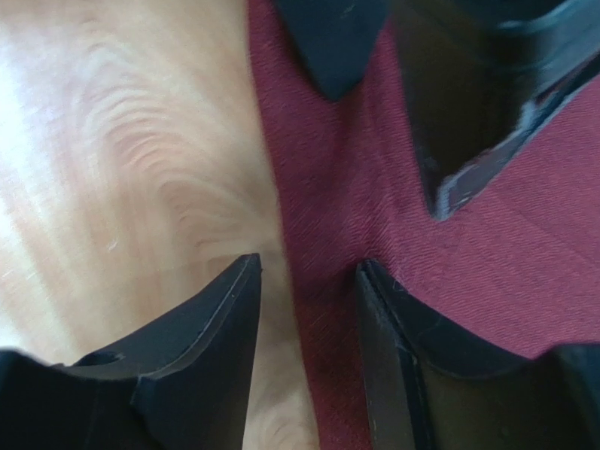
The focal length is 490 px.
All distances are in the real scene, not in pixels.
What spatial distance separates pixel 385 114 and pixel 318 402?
101 mm

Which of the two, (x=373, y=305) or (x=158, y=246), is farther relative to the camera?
(x=158, y=246)

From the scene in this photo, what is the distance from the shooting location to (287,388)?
0.16m

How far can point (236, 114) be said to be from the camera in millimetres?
148

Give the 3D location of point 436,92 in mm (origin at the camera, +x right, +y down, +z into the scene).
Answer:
(21, -20, 73)

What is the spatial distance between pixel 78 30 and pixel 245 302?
0.09 metres

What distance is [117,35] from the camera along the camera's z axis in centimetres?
13.3

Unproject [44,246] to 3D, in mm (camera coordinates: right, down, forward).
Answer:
(-68, 6, 131)

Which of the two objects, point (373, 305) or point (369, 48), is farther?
point (369, 48)

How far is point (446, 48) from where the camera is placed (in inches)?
2.35

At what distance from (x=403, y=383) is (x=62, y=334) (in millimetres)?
100

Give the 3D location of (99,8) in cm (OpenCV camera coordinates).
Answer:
(-5.4, -5.9, 13.0)

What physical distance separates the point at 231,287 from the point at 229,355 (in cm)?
2.1

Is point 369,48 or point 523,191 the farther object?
point 523,191

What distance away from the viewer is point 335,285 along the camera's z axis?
0.16m

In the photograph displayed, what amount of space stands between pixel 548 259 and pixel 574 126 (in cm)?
5.8

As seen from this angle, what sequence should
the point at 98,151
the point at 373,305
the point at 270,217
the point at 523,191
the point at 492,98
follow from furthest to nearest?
the point at 523,191
the point at 270,217
the point at 98,151
the point at 373,305
the point at 492,98

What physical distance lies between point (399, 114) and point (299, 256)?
0.06 m

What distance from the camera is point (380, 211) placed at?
16.7 cm

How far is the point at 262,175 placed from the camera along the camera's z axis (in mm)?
153

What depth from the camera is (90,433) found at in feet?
0.15

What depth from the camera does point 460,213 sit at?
0.18 m

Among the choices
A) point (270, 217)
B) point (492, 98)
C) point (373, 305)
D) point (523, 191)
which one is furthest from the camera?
point (523, 191)
